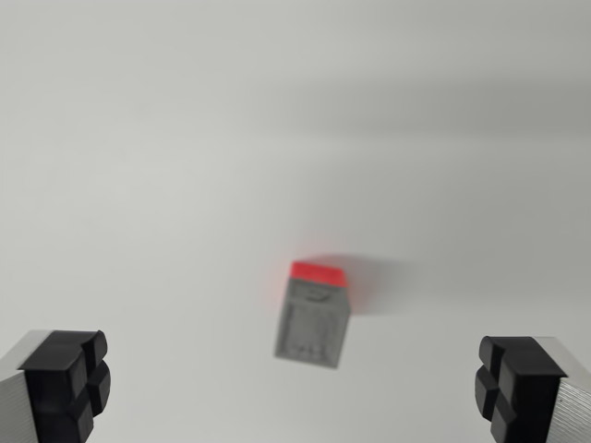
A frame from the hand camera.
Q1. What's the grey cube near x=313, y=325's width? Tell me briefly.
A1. Maybe 5.4cm.

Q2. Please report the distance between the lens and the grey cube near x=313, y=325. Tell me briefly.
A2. 38.3cm.

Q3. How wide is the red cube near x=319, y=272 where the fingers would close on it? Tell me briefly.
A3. Just about 5.3cm.

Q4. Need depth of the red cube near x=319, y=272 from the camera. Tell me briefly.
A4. 46.4cm from the camera.

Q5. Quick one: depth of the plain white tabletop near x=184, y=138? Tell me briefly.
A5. The camera is 45.9cm from the plain white tabletop.

